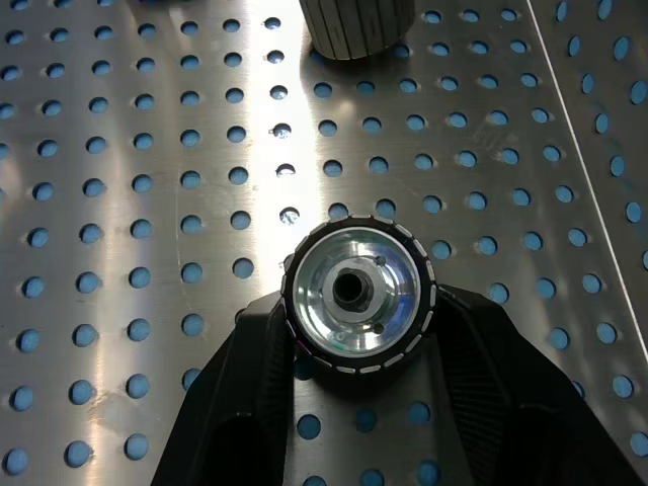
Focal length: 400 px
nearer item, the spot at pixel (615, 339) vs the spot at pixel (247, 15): The spot at pixel (615, 339)
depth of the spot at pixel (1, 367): 10.6 cm
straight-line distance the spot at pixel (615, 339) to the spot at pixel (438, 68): 10.1 cm
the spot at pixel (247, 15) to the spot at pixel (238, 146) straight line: 5.4 cm
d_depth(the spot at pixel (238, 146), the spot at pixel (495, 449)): 6.2 cm
